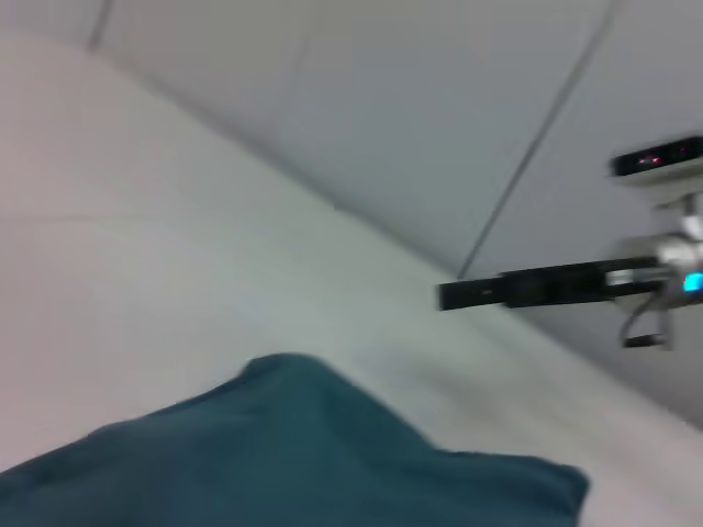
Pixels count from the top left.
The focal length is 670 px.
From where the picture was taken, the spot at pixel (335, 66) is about 1009 mm away.
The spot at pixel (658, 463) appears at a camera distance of 618 mm.
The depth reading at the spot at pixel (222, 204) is 727 mm.
